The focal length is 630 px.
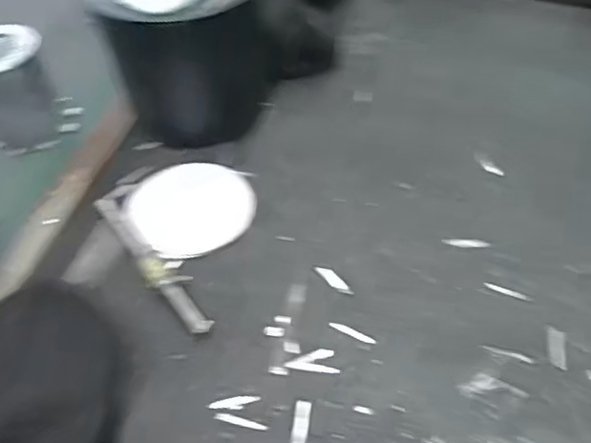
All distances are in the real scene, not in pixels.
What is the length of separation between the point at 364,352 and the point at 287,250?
12.6cm

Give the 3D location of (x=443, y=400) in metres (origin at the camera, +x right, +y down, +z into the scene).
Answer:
(0.120, 0.146, 0.518)

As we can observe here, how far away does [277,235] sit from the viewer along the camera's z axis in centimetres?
62.0

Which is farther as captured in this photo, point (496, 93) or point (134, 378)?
point (496, 93)

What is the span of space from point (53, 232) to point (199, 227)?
0.152 metres

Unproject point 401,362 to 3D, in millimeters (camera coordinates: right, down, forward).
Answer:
(89, 119, 537)

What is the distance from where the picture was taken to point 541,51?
812mm

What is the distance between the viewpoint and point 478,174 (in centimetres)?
66.3

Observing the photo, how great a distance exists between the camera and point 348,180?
0.661 metres

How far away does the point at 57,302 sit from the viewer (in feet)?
1.767

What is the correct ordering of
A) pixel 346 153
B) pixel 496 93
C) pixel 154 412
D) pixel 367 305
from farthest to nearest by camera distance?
1. pixel 496 93
2. pixel 346 153
3. pixel 367 305
4. pixel 154 412

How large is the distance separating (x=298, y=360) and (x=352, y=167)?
22.7cm

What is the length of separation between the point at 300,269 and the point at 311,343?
0.077 metres

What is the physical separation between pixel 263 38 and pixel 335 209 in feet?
0.661

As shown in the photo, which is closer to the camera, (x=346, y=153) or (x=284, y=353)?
(x=284, y=353)

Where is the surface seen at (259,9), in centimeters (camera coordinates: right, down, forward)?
(-3.9, -22.8, 67.8)

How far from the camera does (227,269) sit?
60.1 cm

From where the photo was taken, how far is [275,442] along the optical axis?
0.500 meters

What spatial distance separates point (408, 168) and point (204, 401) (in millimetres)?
321

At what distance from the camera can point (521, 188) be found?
642 millimetres

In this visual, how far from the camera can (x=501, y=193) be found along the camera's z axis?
0.643 m

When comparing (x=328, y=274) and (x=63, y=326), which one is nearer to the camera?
(x=63, y=326)

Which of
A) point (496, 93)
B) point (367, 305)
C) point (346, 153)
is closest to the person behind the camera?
point (367, 305)
